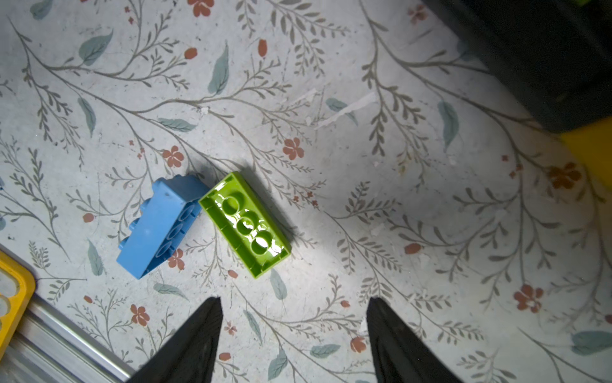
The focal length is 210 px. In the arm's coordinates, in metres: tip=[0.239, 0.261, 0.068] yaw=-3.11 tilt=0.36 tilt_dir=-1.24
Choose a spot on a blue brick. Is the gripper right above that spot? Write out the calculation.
Blue brick: pixel (159, 228)
Spot straight below the gripper: (307, 252)
Offset right in the image ≈ -0.089 m
Offset up in the image ≈ 0.022 m
Image right, in the arm's axes = (cos(yaw), sin(yaw)) = (cos(-3.11), sin(-3.11)) = (-1.000, -0.032)
Image up, in the arm's axes = (-sin(yaw), cos(yaw)) = (0.032, -1.000)
Move = offset right × image right + offset up × image up = -0.089 × (-1.000, -0.032) + 0.022 × (0.032, -1.000) = (0.090, -0.019) m
New position = tip + move = (0.239, 0.261) + (0.090, -0.019) = (0.329, 0.242) m
Length of the move = √(0.090² + (-0.019)²) = 0.092 m
Lined up (within 0.02 m)? 0.092 ≥ 0.02, so no
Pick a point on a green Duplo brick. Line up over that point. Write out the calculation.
Green Duplo brick: pixel (245, 223)
Spot straight below the gripper: (307, 252)
Offset right in the image ≈ -0.043 m
Offset up in the image ≈ 0.020 m
Image right, in the arm's axes = (cos(yaw), sin(yaw)) = (cos(-3.11), sin(-3.11)) = (-1.000, -0.032)
Image up, in the arm's axes = (-sin(yaw), cos(yaw)) = (0.032, -1.000)
Move = offset right × image right + offset up × image up = -0.043 × (-1.000, -0.032) + 0.020 × (0.032, -1.000) = (0.044, -0.019) m
New position = tip + move = (0.239, 0.261) + (0.044, -0.019) = (0.283, 0.242) m
Length of the move = √(0.044² + (-0.019)²) = 0.048 m
Already lined up (within 0.02 m)? 0.048 ≥ 0.02, so no
